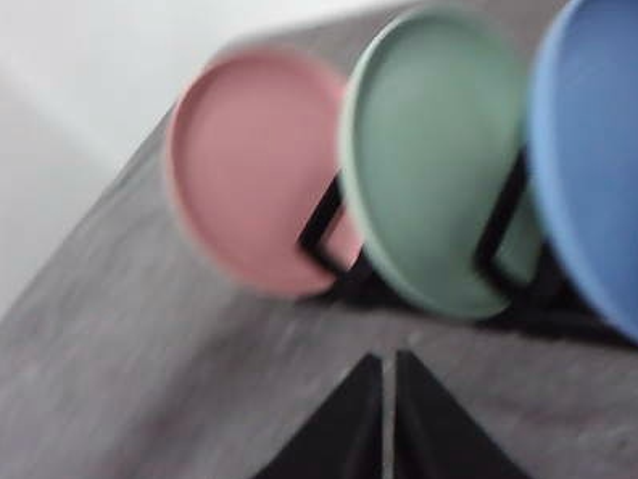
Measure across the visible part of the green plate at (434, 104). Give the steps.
Actual size ≈ 18.3 cm
Edges: (414, 303), (444, 8)
Apparent size = √((444 − 414)² + (303 − 8)²) = 297 px
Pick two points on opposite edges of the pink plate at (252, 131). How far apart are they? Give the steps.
Actual size ≈ 18.5 cm
Edges: (245, 282), (259, 49)
Apparent size = √((259 − 245)² + (282 − 49)²) = 233 px
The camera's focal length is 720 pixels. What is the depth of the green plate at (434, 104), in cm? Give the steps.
Depth = focal length × actual size ÷ apparent size = 720 × 18.3 ÷ 297 = 44.4 cm
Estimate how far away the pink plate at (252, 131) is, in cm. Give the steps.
Depth = focal length × actual size ÷ apparent size = 720 × 18.5 ÷ 233 = 57.2 cm
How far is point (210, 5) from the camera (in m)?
1.119
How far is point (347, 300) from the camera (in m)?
0.583
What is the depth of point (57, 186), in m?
1.625
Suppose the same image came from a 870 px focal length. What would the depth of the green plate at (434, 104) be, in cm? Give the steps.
Depth = focal length × actual size ÷ apparent size = 870 × 18.3 ÷ 297 = 53.6 cm
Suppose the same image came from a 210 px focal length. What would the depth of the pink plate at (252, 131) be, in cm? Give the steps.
Depth = focal length × actual size ÷ apparent size = 210 × 18.5 ÷ 233 = 16.7 cm
